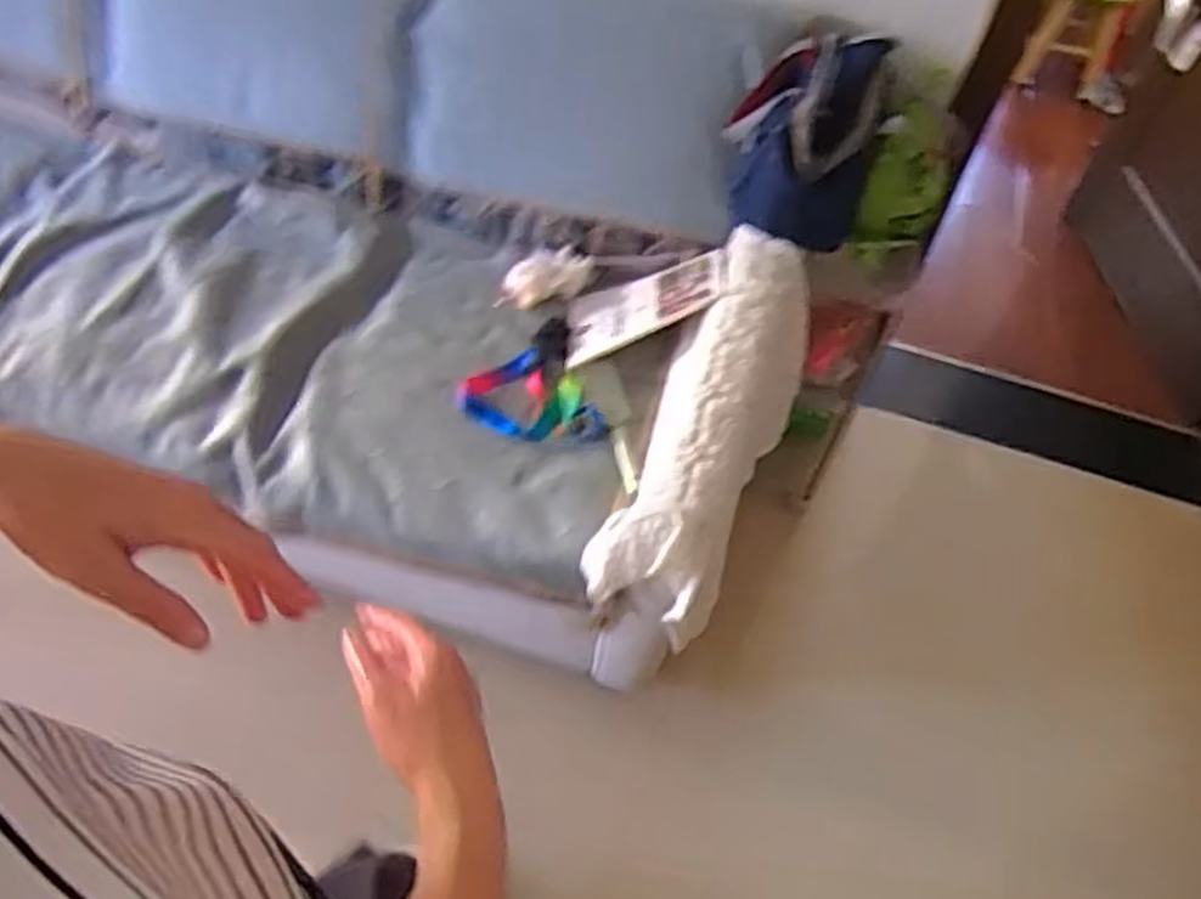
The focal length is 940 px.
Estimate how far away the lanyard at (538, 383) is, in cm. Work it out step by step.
Edges: (459, 407), (598, 408)
Real span ≈ 21.4 cm
Span in the image = √((598 - 459)² + (408 - 407)²) = 139 px
Depth = focal length × real span / span in the image = 940 × 21.4 / 139 = 144.7 cm
